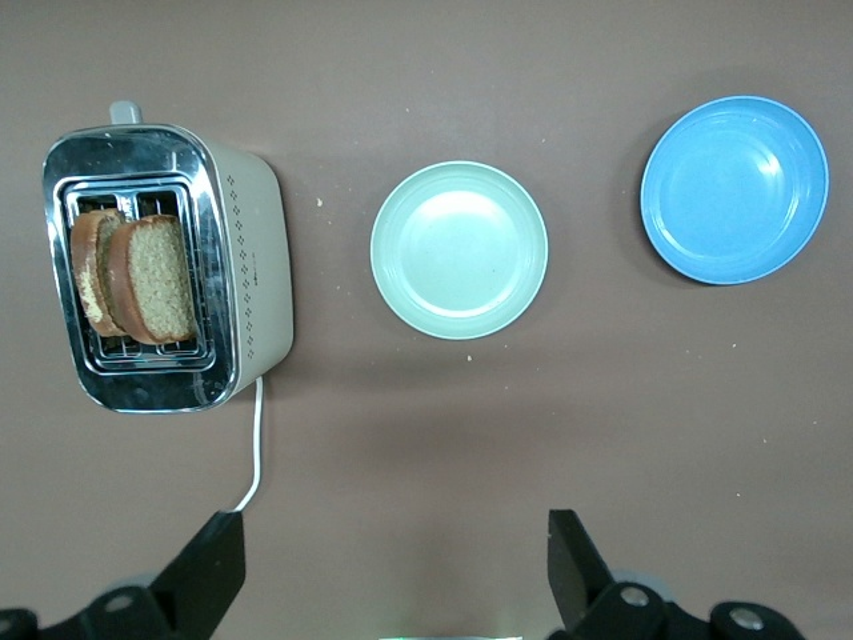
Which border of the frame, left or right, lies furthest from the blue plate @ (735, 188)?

left

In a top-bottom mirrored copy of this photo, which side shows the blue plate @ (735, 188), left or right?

right

